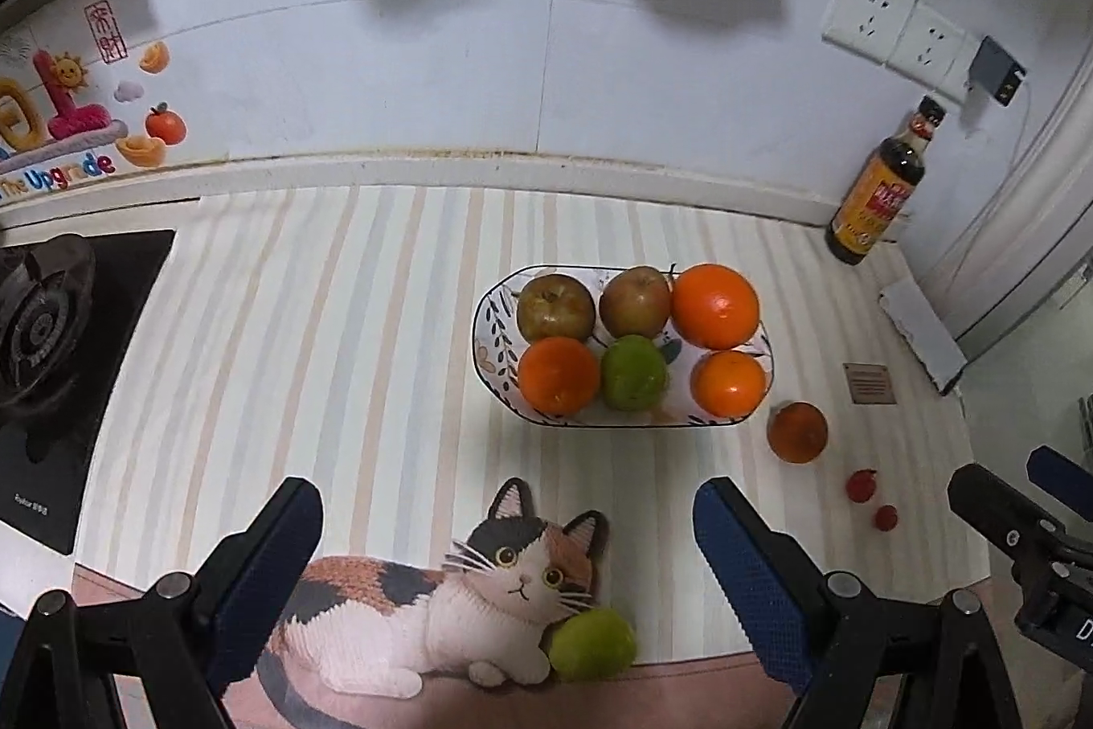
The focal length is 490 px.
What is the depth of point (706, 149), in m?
0.49
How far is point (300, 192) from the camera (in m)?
0.54
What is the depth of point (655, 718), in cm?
28.4
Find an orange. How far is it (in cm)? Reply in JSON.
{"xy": [713, 301], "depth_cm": 39.1}
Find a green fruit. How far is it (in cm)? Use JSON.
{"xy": [592, 646], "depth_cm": 27.9}
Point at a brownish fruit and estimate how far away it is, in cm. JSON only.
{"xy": [632, 301], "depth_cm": 39.7}
